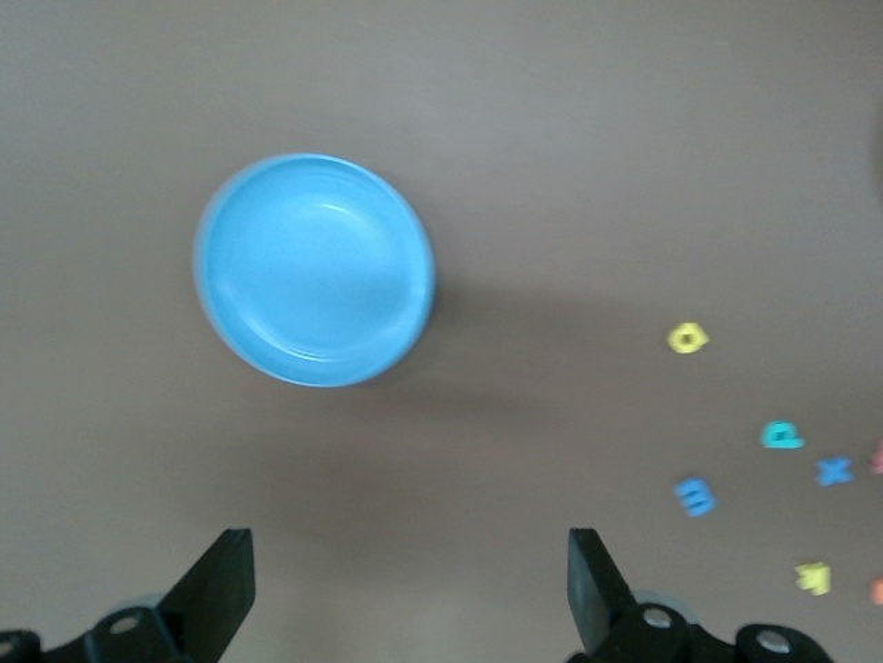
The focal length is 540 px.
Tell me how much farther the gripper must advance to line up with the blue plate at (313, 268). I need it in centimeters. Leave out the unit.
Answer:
31.3
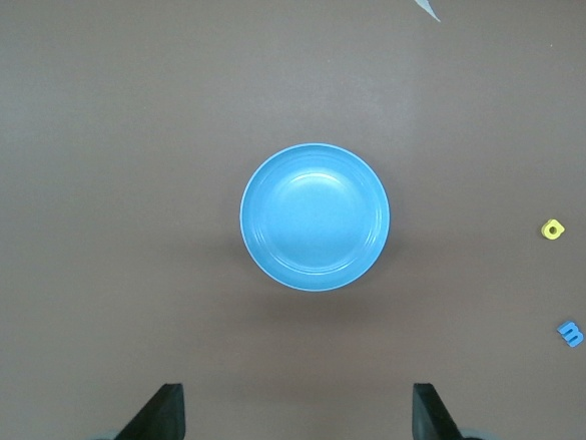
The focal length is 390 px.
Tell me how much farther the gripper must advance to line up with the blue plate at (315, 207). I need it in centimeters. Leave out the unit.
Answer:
37.4
